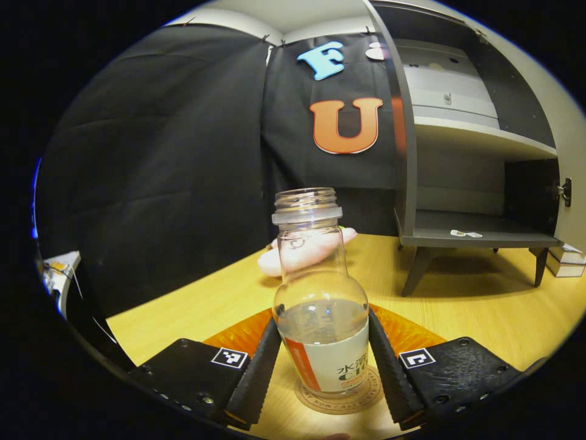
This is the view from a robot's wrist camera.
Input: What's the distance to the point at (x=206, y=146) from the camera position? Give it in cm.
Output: Roughly 64.6 cm from the viewpoint.
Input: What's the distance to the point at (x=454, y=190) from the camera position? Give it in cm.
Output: Roughly 37.3 cm from the viewpoint.
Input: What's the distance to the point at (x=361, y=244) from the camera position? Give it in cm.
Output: Roughly 58.6 cm from the viewpoint.
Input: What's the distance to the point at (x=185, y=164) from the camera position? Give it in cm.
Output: Roughly 60.6 cm from the viewpoint.
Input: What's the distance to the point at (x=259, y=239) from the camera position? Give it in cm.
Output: Roughly 85.6 cm from the viewpoint.
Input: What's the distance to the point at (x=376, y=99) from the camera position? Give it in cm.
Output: Roughly 58.4 cm from the viewpoint.
